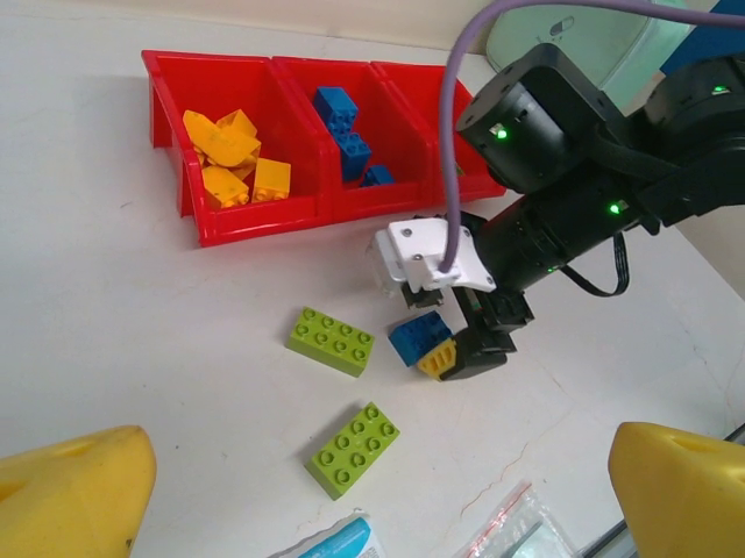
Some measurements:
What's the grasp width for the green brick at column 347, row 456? 3.0 centimeters
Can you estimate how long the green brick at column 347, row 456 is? 6.4 centimeters
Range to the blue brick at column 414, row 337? 39.1 centimeters
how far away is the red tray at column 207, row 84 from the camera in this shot 43.3 centimeters
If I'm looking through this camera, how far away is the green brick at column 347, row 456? 31.0 centimeters
